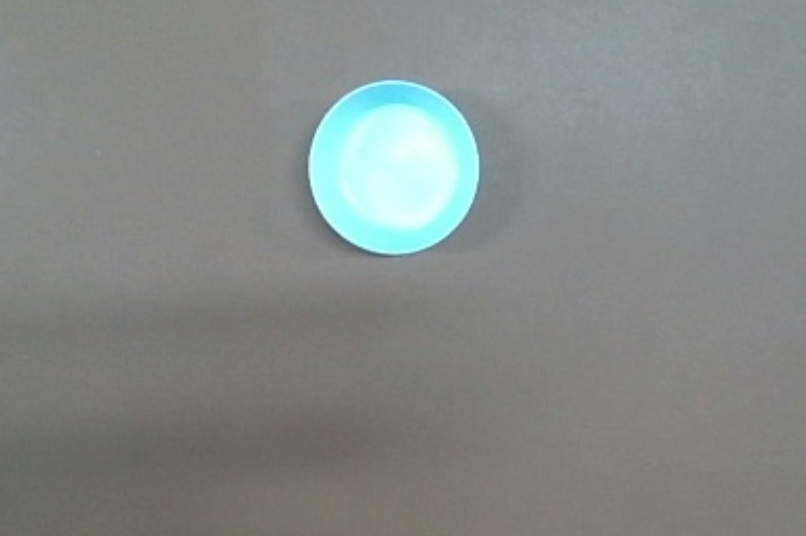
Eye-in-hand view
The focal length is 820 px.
Can I get the width of the blue bowl, in centimetres? Leave out the unit.
12.2
